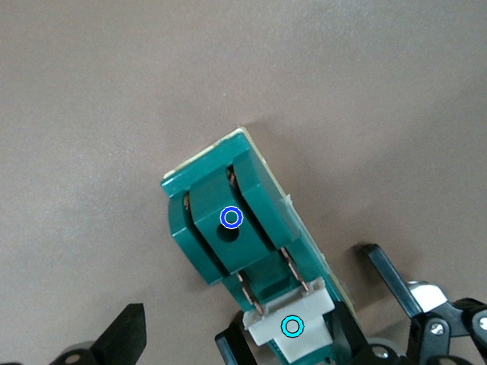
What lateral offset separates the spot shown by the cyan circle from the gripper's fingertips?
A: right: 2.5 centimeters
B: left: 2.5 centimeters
A

